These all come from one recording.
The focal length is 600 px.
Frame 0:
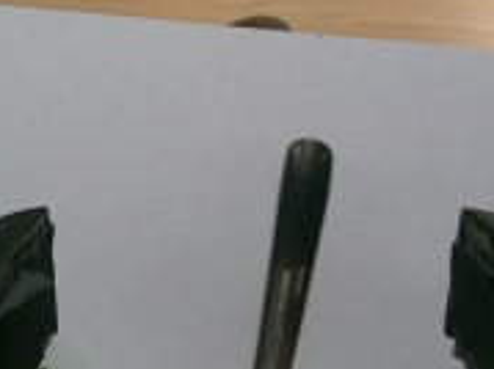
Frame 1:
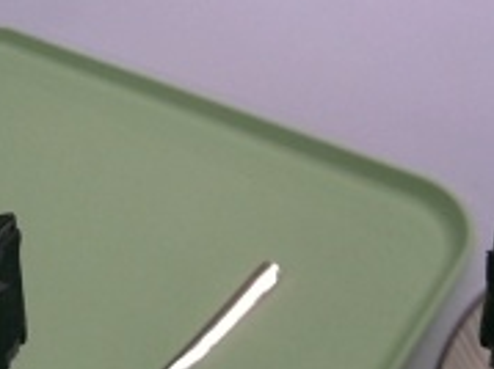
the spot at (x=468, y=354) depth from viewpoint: 8.0 inches
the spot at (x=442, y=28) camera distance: 15.3 inches
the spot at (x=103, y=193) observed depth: 12.3 inches
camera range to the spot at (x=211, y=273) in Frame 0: 10.4 inches
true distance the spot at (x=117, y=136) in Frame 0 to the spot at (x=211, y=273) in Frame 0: 4.3 inches
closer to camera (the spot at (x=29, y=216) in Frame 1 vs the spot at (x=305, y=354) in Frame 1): The spot at (x=305, y=354) in Frame 1
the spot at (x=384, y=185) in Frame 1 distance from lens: 11.5 inches
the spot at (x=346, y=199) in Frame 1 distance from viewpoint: 11.5 inches
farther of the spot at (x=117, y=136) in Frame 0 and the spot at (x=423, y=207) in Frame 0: The spot at (x=117, y=136) in Frame 0
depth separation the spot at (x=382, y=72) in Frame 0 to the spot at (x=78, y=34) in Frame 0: 2.6 inches
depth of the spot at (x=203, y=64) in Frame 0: 14.1 inches
